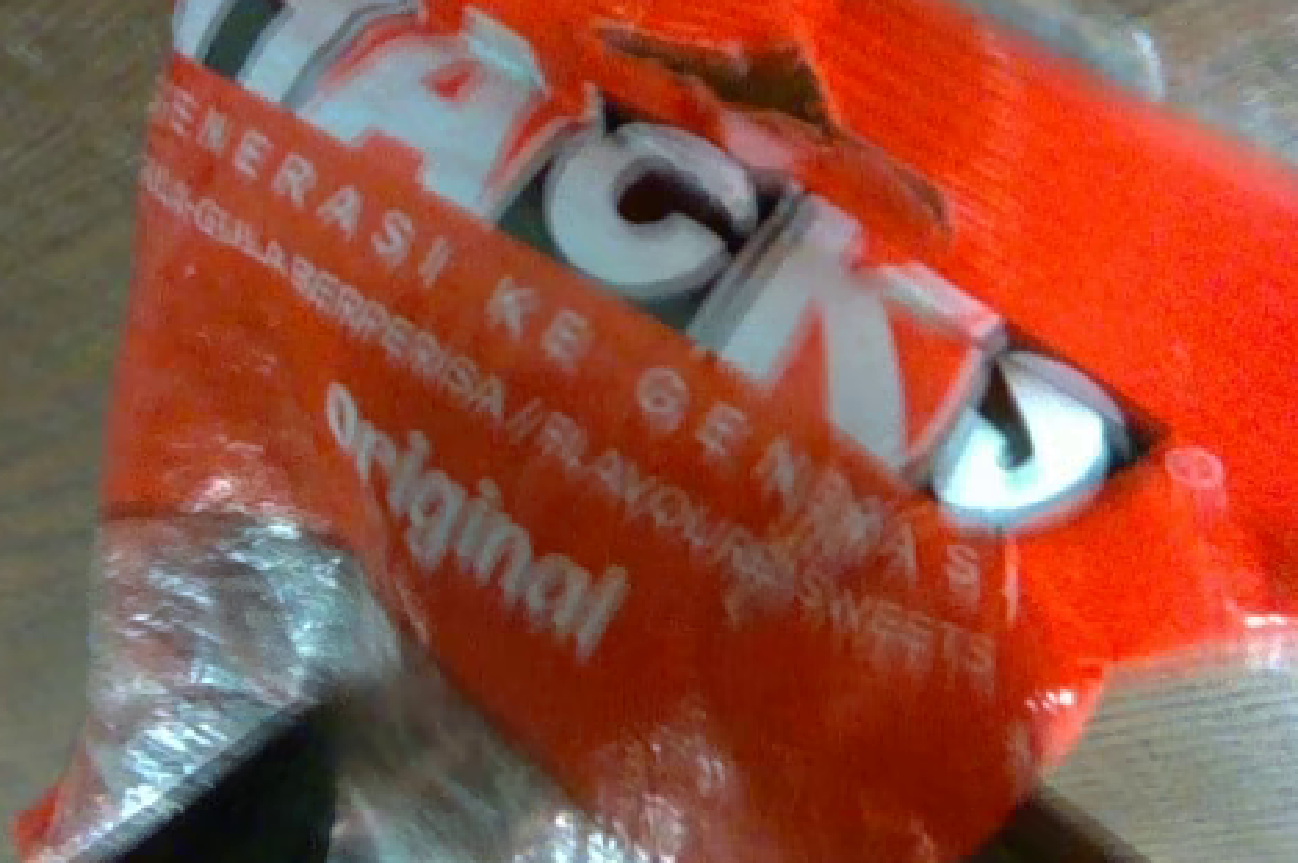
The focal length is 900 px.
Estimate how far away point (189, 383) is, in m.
0.085
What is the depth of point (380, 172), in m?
0.077
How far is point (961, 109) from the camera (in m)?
0.076
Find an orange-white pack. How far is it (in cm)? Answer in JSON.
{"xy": [823, 383], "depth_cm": 7.0}
